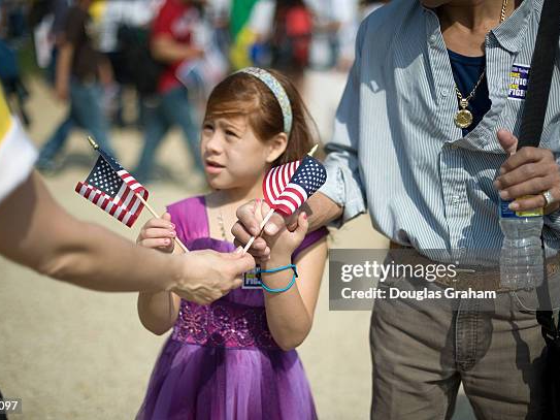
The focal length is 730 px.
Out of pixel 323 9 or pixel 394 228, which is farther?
pixel 323 9

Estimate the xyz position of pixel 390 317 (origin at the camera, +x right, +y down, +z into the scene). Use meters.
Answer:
(0.40, 0.39, 2.62)

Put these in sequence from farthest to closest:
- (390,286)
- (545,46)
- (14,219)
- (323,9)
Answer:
(323,9)
(390,286)
(545,46)
(14,219)

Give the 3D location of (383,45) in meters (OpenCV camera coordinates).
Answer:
(0.37, -0.59, 2.61)

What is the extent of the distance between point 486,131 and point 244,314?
1.08 m

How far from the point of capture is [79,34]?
904cm

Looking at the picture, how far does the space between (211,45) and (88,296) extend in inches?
329

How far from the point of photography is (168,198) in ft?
28.2

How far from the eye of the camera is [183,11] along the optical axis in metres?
8.25

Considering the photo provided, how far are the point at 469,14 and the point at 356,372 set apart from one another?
2.92 metres

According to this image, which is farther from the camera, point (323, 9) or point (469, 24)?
point (323, 9)

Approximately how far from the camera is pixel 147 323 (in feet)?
8.47

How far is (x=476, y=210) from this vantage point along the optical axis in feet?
7.88

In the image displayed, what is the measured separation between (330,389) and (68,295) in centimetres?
249

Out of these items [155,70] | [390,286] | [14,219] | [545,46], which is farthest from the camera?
[155,70]

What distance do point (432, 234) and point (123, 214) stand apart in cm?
105

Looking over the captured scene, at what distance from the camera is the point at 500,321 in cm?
244

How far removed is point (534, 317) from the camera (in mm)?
2445

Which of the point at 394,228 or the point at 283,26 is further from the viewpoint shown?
the point at 283,26

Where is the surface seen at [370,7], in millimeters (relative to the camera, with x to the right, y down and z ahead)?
(949, -2115, 7612)

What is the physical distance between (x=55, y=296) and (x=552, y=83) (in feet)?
15.1

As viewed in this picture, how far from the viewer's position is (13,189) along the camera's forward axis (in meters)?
1.53

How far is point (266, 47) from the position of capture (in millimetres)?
10811
